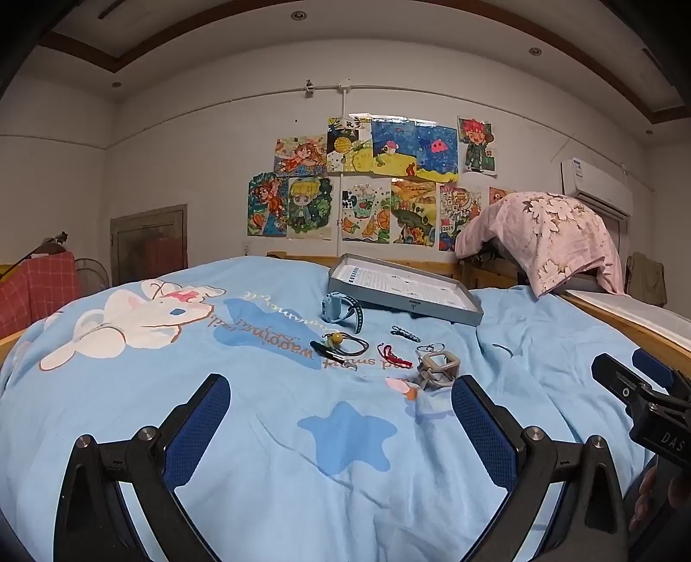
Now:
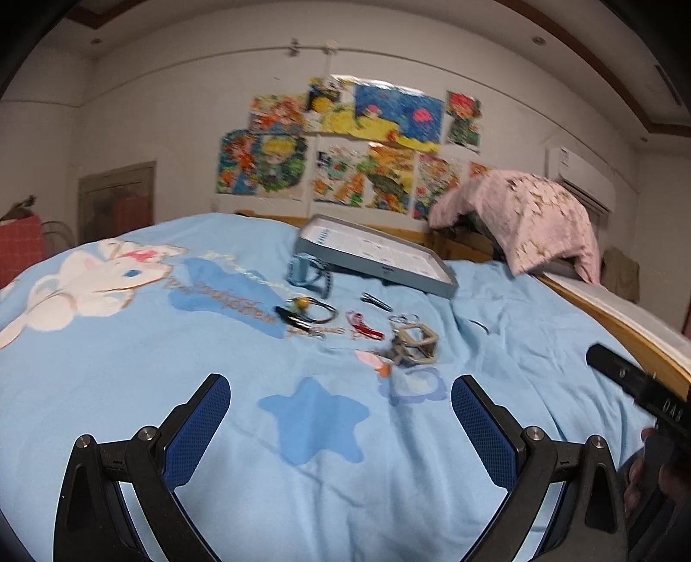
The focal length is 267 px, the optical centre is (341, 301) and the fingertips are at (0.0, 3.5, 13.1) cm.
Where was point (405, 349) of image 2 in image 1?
[430, 375]
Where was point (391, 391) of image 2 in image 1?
[416, 410]
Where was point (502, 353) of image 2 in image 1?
[523, 373]
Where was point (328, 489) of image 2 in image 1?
[357, 493]
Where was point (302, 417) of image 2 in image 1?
[337, 436]
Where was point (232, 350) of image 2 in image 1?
[274, 380]
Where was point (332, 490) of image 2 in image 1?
[361, 494]
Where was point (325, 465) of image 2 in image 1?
[356, 473]
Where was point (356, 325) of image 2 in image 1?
[386, 356]
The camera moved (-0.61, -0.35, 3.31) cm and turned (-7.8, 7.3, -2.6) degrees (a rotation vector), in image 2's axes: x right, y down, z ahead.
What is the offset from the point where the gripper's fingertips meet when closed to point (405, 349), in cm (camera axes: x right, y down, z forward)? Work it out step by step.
Same point in image 1: (430, 375)
Lens distortion: too large to triangulate
Depth ~ 27.5 cm
Right of the camera ~ 6.8 cm
Down from the camera ~ 5.1 cm
Offset = (right, down, depth) - fingertips = (6.8, 5.1, 27.5) - (0.0, 3.5, 13.1) = (6.8, 1.6, 14.4) cm
Between the fingers? no
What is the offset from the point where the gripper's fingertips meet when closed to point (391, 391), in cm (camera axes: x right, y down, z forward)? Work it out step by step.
Same point in image 1: (416, 410)
Lens distortion: too large to triangulate
Depth ~ 22.5 cm
Right of the camera ~ 4.4 cm
Down from the camera ~ 7.9 cm
Offset = (right, down, depth) - fingertips = (4.4, 7.9, 22.5) - (0.0, 3.5, 13.1) = (4.4, 4.4, 9.4) cm
Between the fingers? no
